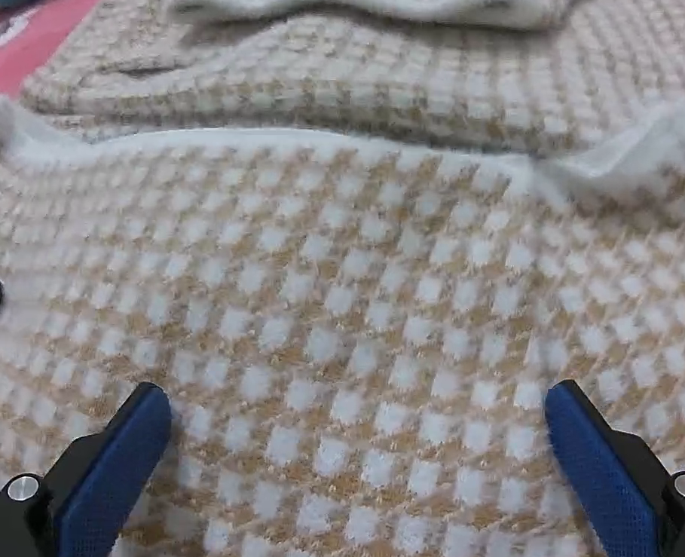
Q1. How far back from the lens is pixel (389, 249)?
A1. about 0.129 meters

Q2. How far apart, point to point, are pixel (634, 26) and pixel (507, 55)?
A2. about 0.083 meters

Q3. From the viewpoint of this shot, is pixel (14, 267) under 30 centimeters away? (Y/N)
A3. Y

